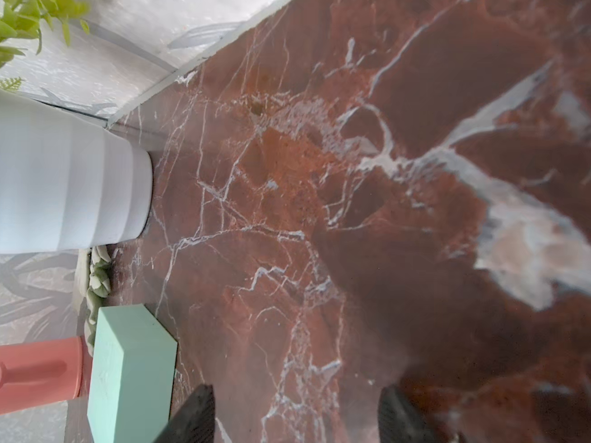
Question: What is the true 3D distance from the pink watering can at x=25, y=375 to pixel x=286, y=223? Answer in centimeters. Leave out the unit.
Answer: 51.2

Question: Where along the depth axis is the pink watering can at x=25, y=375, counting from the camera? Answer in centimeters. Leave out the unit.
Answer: 42.4

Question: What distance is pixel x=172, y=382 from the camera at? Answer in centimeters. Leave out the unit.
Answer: 21.9

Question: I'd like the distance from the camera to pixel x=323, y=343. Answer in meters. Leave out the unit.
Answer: 0.120

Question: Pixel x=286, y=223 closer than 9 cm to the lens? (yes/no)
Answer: no

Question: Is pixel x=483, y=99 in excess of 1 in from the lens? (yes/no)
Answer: yes

